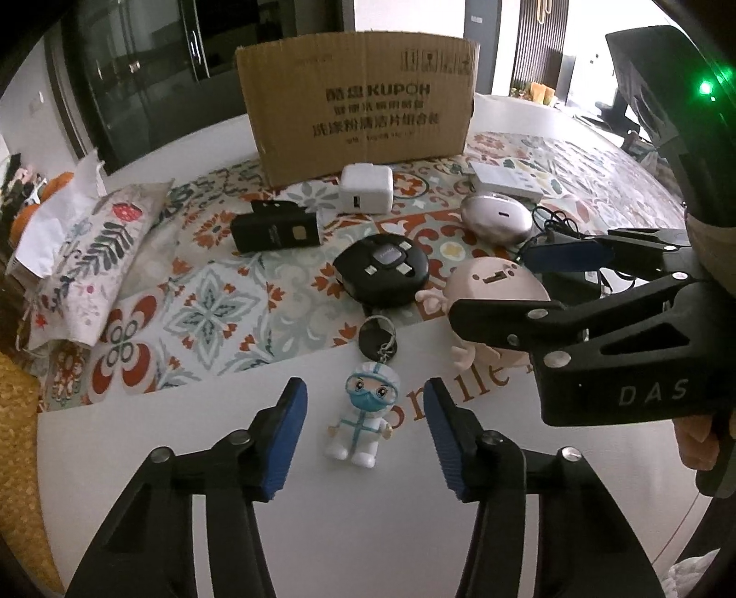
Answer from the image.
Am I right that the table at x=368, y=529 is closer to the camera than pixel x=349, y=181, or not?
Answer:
yes
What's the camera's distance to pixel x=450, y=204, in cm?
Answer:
approximately 23.7 centimeters
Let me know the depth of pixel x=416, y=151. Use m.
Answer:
approximately 0.269 meters
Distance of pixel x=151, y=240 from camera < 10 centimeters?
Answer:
no
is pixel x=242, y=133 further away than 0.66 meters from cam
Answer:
no
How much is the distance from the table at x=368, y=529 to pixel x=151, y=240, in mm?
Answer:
approximately 321 millimeters
